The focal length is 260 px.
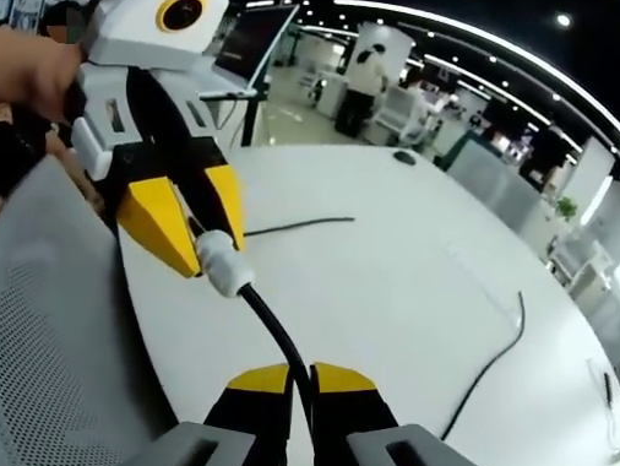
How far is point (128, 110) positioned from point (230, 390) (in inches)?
5.46

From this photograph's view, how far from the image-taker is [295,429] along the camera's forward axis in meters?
0.201

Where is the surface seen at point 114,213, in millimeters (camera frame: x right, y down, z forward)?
(-96, -10, 102)

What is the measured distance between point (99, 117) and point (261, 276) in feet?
0.932

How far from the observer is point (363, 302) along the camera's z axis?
0.359 m

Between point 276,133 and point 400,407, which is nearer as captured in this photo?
point 400,407

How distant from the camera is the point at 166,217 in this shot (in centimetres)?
10.3

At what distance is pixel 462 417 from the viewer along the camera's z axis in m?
0.241

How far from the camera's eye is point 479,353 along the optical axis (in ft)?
1.104

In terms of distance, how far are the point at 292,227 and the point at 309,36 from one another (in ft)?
19.588

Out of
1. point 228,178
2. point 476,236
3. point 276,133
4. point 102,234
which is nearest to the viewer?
point 228,178

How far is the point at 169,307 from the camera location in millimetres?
262

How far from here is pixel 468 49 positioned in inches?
149.55

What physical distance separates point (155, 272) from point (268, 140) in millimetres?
2686

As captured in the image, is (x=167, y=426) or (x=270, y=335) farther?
(x=270, y=335)

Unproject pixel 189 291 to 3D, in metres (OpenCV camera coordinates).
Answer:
(-0.147, 0.071, 0.288)

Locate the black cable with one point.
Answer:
(278, 331)

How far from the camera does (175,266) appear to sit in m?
0.107
